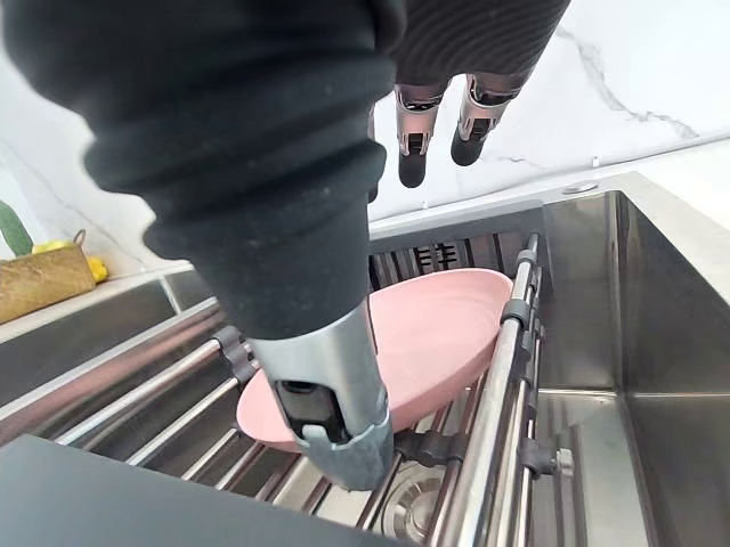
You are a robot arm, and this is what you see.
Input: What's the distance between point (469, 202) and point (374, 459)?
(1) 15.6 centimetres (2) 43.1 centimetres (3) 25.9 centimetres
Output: (2) 43.1 centimetres
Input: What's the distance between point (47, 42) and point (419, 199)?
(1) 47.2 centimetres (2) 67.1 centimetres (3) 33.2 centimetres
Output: (1) 47.2 centimetres
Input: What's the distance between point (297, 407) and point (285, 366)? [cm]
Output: 1.3 centimetres
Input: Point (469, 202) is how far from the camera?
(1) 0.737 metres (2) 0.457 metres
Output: (2) 0.457 metres
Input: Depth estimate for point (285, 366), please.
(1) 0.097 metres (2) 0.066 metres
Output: (2) 0.066 metres
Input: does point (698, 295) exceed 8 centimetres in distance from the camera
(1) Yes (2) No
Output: (1) Yes
